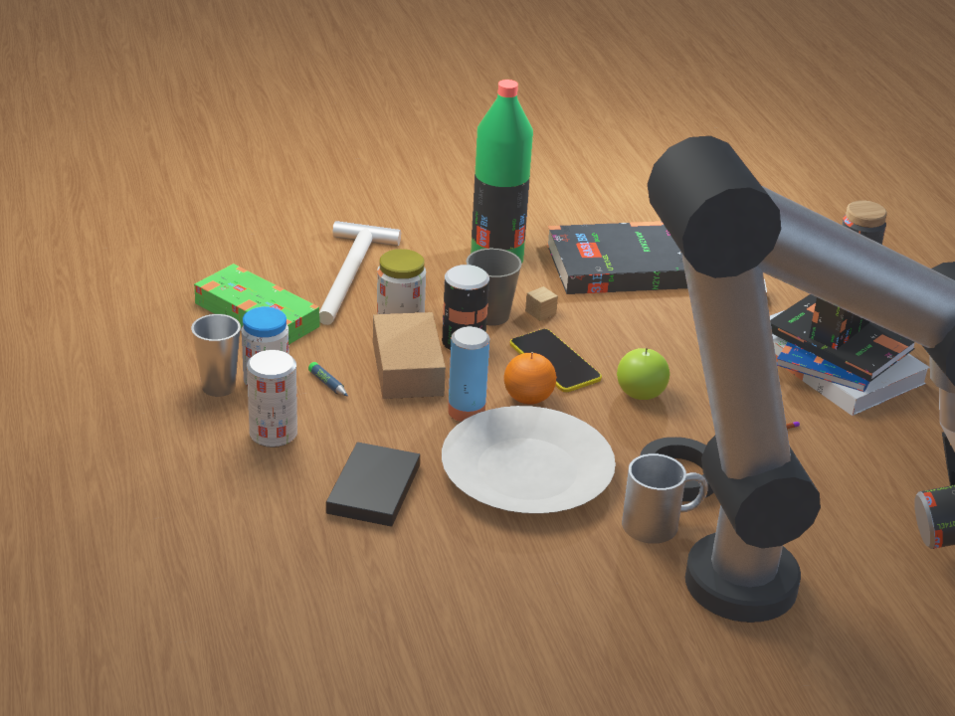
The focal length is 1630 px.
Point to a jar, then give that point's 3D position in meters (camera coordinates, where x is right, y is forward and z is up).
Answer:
(401, 282), at (-0.115, 2.459, 0.113)

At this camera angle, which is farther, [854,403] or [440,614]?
[854,403]

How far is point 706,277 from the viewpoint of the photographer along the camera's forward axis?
1.731 meters

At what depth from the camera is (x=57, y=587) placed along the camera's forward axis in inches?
78.40

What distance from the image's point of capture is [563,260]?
2.625 m

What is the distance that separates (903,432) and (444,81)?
1305mm

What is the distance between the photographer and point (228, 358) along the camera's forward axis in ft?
7.528

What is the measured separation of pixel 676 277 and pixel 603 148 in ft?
1.623

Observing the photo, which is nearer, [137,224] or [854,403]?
[854,403]

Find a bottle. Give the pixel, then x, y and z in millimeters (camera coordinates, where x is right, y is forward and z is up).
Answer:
[502, 175], at (40, 2555, 285)

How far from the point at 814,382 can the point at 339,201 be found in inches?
35.19

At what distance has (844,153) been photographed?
3.065m

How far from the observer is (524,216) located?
262.3 cm

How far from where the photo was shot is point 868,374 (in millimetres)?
2363

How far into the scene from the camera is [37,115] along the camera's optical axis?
303.3 cm

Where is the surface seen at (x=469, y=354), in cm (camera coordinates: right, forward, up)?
(-1.2, 223.6, 0.5)

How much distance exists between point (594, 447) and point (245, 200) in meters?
0.883

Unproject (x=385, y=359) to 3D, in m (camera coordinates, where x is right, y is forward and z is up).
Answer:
(-0.132, 2.339, -0.002)

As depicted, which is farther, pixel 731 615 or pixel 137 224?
pixel 137 224
